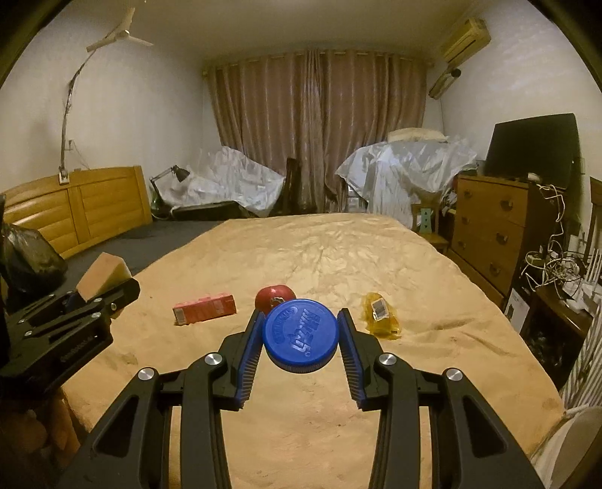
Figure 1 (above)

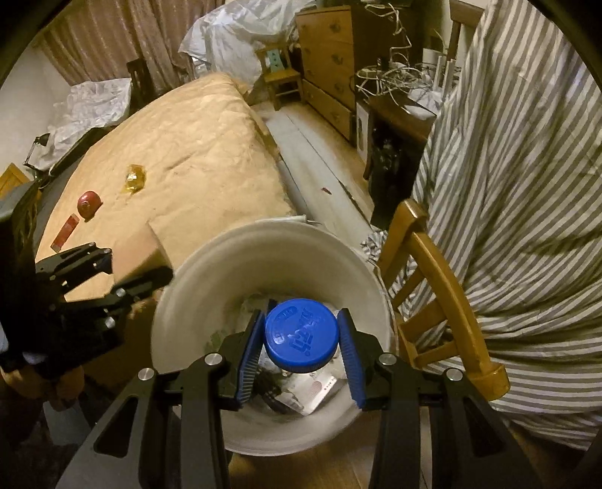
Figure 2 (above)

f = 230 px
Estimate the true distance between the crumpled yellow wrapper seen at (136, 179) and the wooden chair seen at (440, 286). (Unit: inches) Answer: 24.9 inches
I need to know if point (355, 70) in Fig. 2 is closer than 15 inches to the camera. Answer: no
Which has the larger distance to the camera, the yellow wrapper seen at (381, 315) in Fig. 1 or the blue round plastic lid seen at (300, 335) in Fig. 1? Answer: the yellow wrapper
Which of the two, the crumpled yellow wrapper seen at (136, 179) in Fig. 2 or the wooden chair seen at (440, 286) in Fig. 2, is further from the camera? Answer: the crumpled yellow wrapper
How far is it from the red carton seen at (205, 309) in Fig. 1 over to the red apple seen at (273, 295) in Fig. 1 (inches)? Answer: 5.6 inches
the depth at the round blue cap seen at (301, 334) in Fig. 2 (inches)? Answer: 3.9 inches
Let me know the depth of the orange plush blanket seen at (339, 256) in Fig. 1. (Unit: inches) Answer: 29.4 inches
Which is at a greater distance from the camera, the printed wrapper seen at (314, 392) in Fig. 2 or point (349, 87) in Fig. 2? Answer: point (349, 87) in Fig. 2
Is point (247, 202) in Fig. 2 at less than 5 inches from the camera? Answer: no
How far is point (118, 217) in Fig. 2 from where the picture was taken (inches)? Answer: 15.7 inches
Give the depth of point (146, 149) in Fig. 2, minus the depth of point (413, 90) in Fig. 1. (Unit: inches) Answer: -58.9 inches
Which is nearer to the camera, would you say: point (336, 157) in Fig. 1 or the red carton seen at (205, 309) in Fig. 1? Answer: the red carton seen at (205, 309) in Fig. 1
